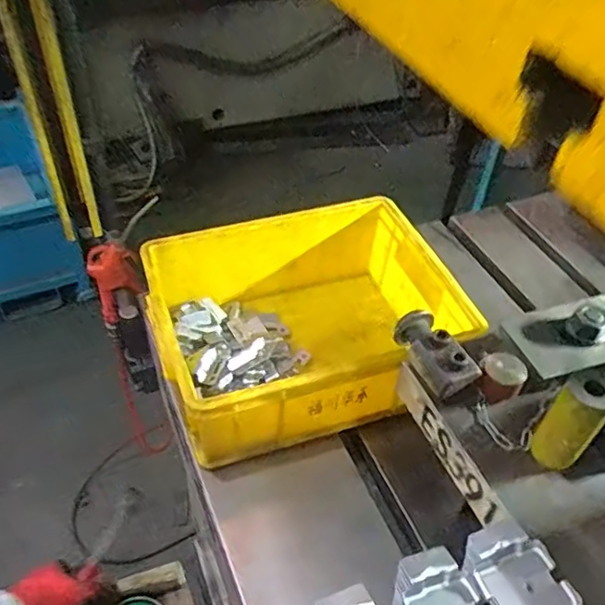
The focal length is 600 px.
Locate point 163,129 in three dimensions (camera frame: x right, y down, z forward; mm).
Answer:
(-592, -731, 2562)

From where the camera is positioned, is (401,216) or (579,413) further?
(401,216)

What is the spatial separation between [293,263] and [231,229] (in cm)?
10.9

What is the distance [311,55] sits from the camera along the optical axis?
8.821 feet

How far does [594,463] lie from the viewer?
556 mm

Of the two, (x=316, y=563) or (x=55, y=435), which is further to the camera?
(x=55, y=435)

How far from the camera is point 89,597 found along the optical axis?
581 mm

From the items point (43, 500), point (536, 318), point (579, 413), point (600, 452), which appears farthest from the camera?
point (43, 500)

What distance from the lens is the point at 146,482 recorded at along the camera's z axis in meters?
1.782

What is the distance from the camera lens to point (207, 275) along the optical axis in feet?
2.590

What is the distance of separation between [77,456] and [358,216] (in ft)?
4.676

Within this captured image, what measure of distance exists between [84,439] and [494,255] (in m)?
1.429

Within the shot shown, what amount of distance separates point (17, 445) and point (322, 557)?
1605 millimetres

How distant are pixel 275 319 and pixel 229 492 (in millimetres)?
242

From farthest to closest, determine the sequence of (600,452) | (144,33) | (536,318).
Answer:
(144,33) > (536,318) > (600,452)

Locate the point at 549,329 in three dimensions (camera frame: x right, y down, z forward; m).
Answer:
(0.253, 0.028, 0.626)

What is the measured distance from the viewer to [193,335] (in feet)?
2.453

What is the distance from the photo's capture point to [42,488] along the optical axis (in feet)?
5.998

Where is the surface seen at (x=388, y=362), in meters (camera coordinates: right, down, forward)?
(0.090, 0.063, 0.638)

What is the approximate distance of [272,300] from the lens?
85.1 cm

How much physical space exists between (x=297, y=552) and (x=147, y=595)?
0.636 feet

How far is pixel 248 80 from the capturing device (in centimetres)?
271.0
